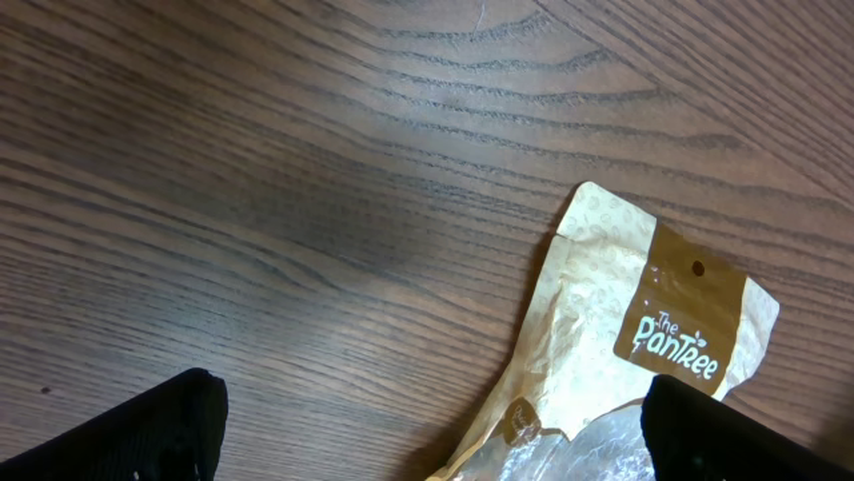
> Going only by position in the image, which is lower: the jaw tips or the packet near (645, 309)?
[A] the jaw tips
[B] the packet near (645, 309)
A
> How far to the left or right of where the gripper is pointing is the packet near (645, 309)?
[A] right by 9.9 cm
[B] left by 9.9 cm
A
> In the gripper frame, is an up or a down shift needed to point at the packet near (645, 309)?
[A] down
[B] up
A
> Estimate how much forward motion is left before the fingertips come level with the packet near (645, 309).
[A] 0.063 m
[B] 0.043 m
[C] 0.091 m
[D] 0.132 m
C
